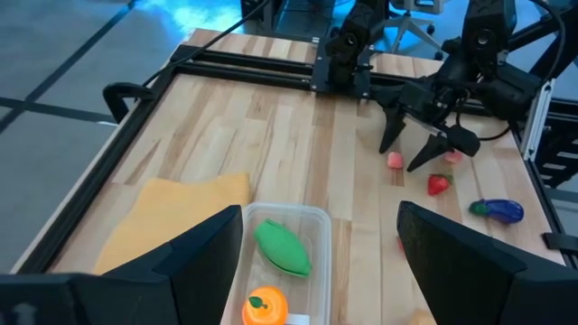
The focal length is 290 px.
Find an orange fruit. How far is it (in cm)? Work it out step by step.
Pixel: (265, 308)
Edges: (243, 305), (287, 305)
Size in pixels = 287 - 243 = 44 px
Real size ≈ 5.1 cm
Distance = focal length × real size / size in pixels = 290 × 5.1 / 44 = 33.6 cm
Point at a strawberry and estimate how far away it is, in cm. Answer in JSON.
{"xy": [440, 181], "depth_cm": 47.7}
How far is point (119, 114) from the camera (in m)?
0.60
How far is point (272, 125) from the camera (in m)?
0.57
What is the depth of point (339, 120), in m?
0.59
